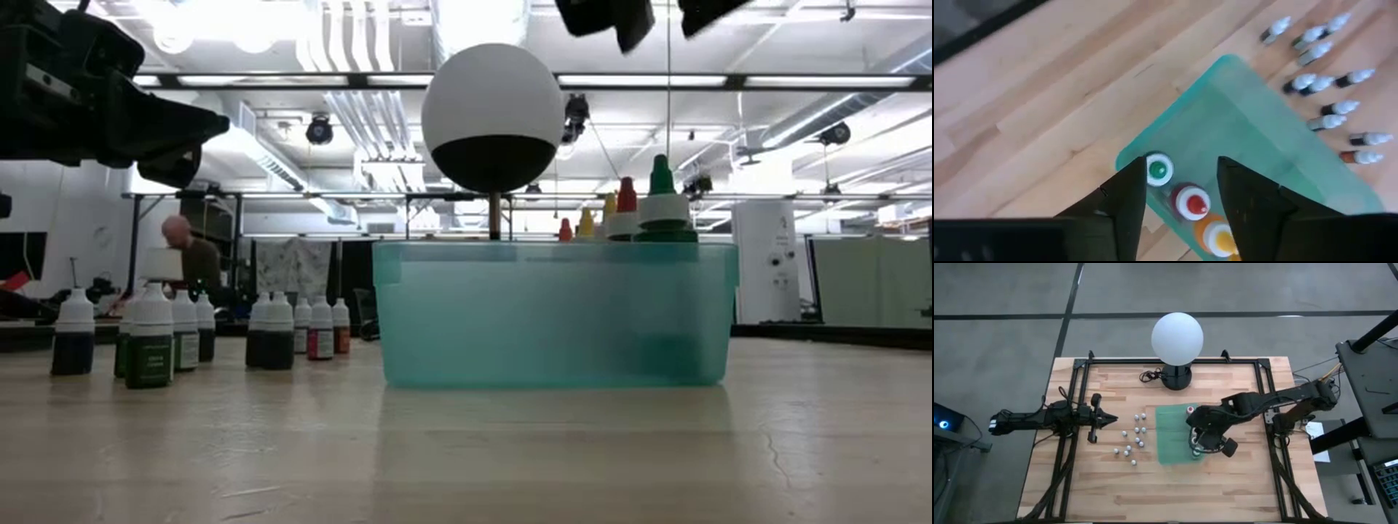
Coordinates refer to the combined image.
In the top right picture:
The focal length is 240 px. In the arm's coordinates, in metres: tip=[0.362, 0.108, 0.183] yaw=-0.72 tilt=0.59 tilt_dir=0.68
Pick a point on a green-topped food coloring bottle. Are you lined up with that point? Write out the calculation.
Green-topped food coloring bottle: at (1158, 169)
Going straight down, the gripper lands at: (1165, 175)
Gap right in the picture ~ -0.006 m
Gap up in the picture ~ 0.005 m
Picture right, in the arm's axes = (cos(yaw), sin(yaw)) = (cos(-0.72), sin(-0.72)) = (0.752, -0.659)
Picture up, in the arm's axes = (-sin(yaw), cos(yaw)) = (0.659, 0.752)
Move = gap right * picture right + gap up * picture up = -0.006 * (0.752, -0.659) + 0.005 * (0.659, 0.752) = (-0.001, 0.008) m
New position = tip + move = (0.362, 0.108) + (-0.001, 0.008) = (0.361, 0.116) m
Length of the move = sqrt((-0.001)**2 + 0.008**2) = 0.008 m
Lined up (within 0.02 m)? 0.008 < 0.02, so yes
